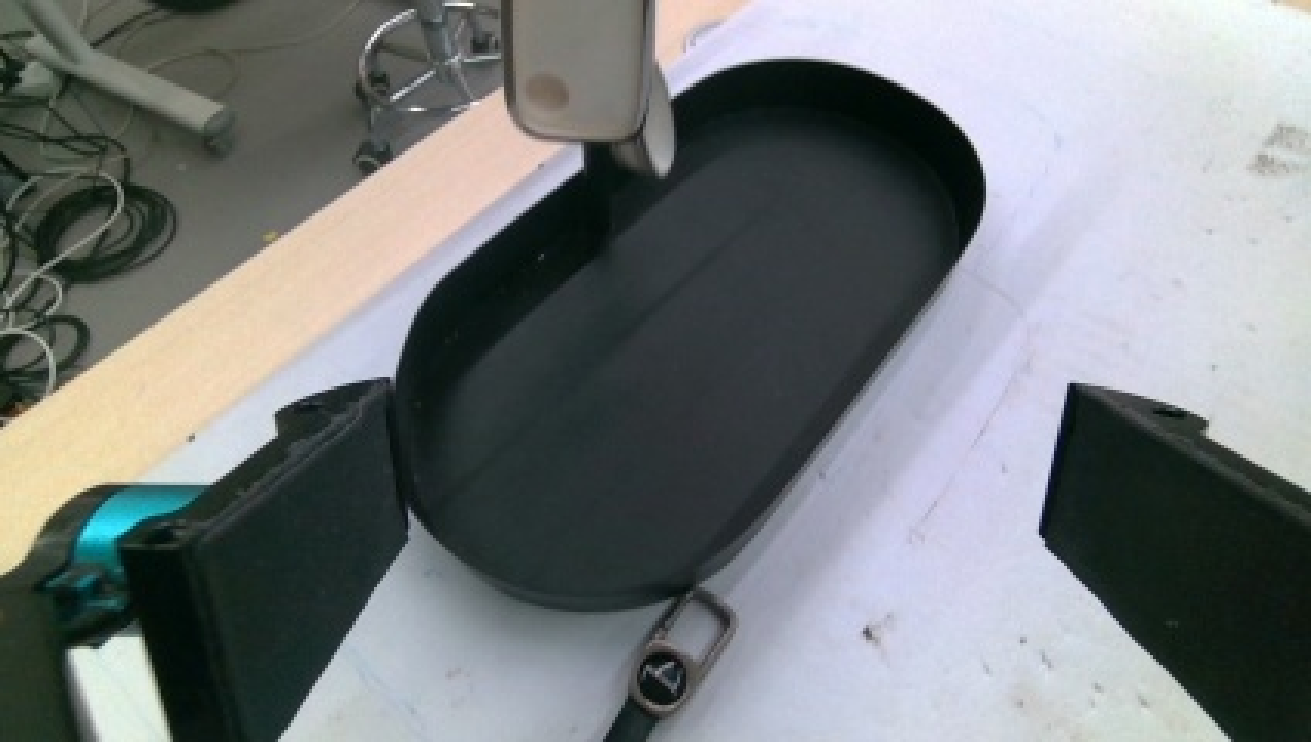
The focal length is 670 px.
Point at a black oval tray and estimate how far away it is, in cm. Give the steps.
Pixel: (638, 363)
Opposite edges: (531, 210), (826, 429)
Apparent size = √((826 - 531)² + (429 - 210)²) = 367 px
Real size ≈ 15.4 cm
Distance = focal length · real size / apparent size = 670 · 15.4 / 367 = 28.1 cm
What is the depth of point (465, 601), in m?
0.233
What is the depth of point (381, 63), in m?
1.310
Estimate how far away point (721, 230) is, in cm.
31.7
